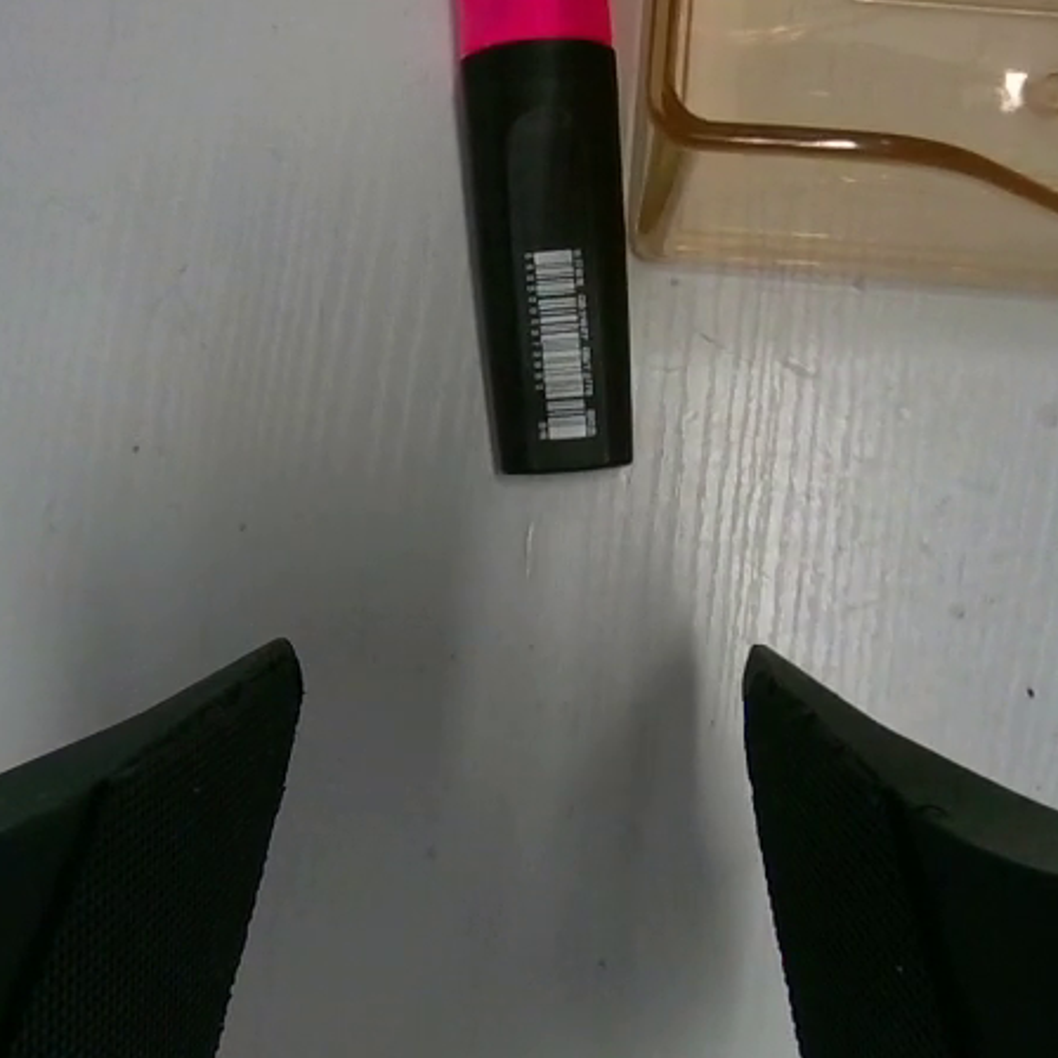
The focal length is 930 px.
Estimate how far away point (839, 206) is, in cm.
17.1
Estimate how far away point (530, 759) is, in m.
0.176
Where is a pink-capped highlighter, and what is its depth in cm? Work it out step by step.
Pixel: (537, 41)
Opposite edges: (475, 230), (621, 222)
Span in pixels = sqrt((621 - 475)^2 + (230 - 222)^2) = 146 px
Actual span: about 2.6 cm
Depth = focal length * actual span / span in pixels = 930 * 2.6 / 146 = 16.6 cm
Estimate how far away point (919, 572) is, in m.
0.175
